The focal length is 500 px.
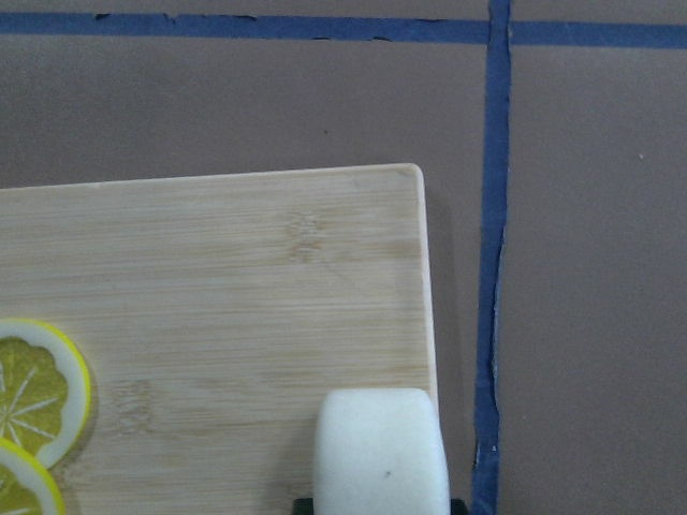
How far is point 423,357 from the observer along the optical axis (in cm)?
17.4

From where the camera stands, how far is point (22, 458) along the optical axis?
172 mm

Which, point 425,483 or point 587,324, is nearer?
point 425,483

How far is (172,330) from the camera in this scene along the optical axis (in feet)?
0.588

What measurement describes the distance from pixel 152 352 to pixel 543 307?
14.4cm

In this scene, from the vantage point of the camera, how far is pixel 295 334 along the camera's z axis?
0.177m

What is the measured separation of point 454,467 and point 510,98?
5.59 inches

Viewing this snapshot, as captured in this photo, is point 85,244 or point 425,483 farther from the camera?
point 85,244

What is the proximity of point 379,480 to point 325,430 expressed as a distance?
2.1 centimetres

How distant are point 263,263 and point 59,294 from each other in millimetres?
76

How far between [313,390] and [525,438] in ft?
0.261

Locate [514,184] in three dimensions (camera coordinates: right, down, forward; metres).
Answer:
(0.066, -0.029, 0.192)

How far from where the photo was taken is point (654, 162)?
0.190 m

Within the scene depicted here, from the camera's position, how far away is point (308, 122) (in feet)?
0.650

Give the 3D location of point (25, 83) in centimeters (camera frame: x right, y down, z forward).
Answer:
(-13.2, -7.4, 20.6)

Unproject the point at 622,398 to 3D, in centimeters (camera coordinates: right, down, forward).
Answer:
(10.2, 5.1, 18.2)

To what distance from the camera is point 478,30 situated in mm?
199

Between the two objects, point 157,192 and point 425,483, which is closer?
point 425,483

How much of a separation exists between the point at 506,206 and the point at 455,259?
0.028 m

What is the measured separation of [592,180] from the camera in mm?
190

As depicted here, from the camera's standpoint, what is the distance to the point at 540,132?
193mm
